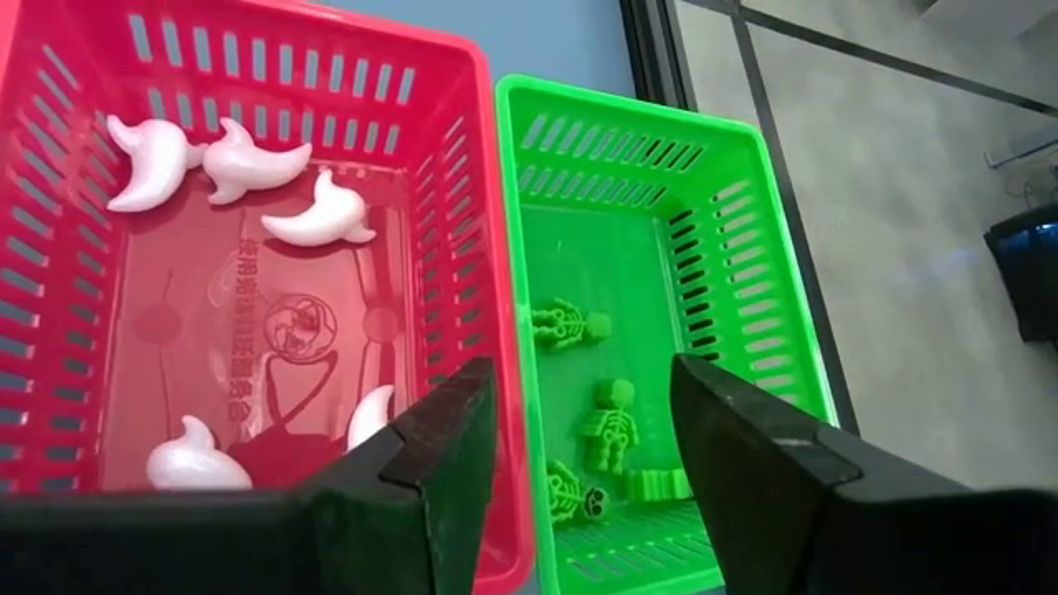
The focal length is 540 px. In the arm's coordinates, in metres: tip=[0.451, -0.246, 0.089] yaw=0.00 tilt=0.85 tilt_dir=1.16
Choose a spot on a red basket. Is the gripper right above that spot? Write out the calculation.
Red basket: at (248, 298)
Where the gripper would land: (522, 413)
Offset right in the image ≈ -0.069 m
Offset up in the image ≈ 0.039 m
Image right, in the arm's axes = (cos(yaw), sin(yaw)) = (cos(0.00), sin(0.00)) = (1.000, 0.000)
Image up, in the arm's axes = (-sin(yaw), cos(yaw)) = (0.000, 1.000)
Move = offset right × image right + offset up × image up = -0.069 × (1.000, 0.000) + 0.039 × (0.000, 1.000) = (-0.069, 0.039) m
Goal = tip + move = (0.451, -0.246) + (-0.069, 0.039) = (0.382, -0.207) m
Length of the move = √((-0.069)² + 0.039²) = 0.079 m
Lined up (within 0.02 m)? 0.079 ≥ 0.02, so no
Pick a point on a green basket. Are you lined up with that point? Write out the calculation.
Green basket: at (695, 248)
Where the gripper would land: (522, 413)
Offset right in the image ≈ 0.093 m
Offset up in the image ≈ 0.082 m
Image right, in the arm's axes = (cos(yaw), sin(yaw)) = (cos(0.00), sin(0.00)) = (1.000, 0.000)
Image up, in the arm's axes = (-sin(yaw), cos(yaw)) = (0.000, 1.000)
Move = offset right × image right + offset up × image up = 0.093 × (1.000, 0.000) + 0.082 × (0.000, 1.000) = (0.093, 0.082) m
Goal = tip + move = (0.451, -0.246) + (0.093, 0.082) = (0.544, -0.164) m
Length of the move = √(0.093² + 0.082²) = 0.124 m
Lined up (within 0.02 m)? 0.124 ≥ 0.02, so no
